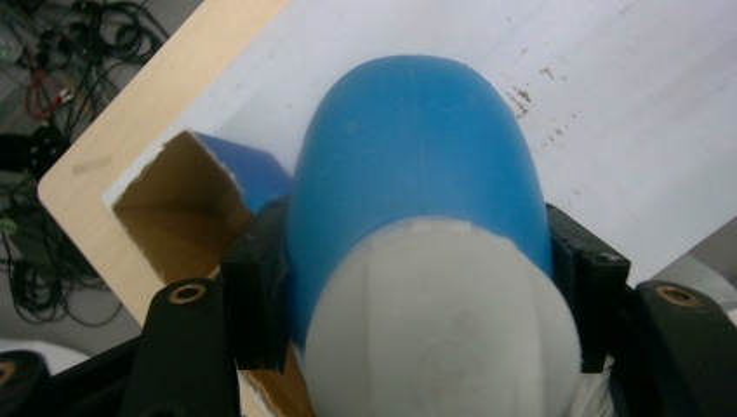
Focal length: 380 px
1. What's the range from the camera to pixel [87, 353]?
136 centimetres
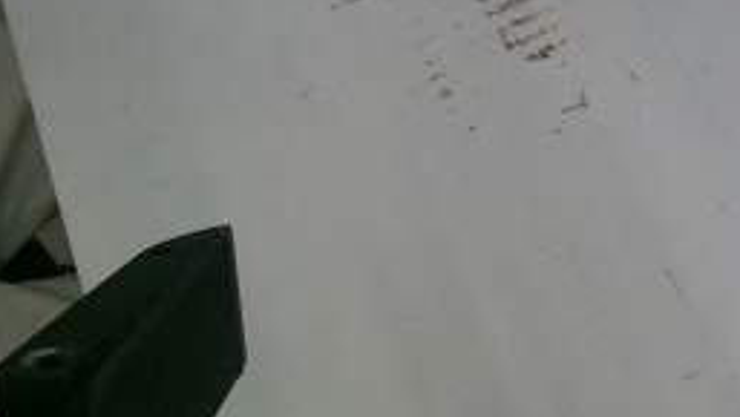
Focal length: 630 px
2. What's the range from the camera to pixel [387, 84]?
31 centimetres
